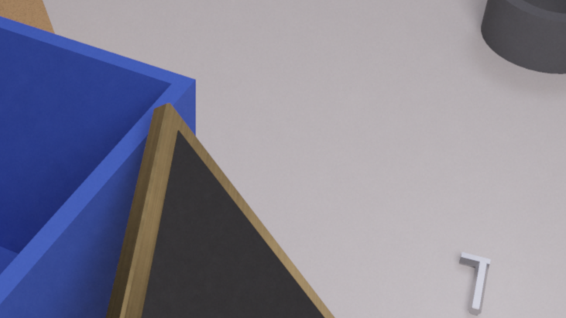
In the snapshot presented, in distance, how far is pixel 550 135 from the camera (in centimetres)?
66.5

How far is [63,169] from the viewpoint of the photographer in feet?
1.569

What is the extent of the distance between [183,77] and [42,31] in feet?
0.248

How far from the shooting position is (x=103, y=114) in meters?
0.438

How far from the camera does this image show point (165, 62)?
702mm

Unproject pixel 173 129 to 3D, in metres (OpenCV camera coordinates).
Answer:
(-0.044, -0.012, 0.370)

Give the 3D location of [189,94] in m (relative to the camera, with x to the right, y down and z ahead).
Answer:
(-0.042, -0.029, 0.409)

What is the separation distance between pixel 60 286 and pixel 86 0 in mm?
454

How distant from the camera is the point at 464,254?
56.4 cm

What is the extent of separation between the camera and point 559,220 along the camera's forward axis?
1.973ft

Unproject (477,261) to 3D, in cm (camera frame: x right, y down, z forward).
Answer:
(11.8, 6.2, 56.1)

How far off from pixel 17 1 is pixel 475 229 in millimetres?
353

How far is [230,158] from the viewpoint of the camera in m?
0.626

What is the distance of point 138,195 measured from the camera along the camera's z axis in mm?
337

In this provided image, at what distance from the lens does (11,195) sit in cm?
51.2
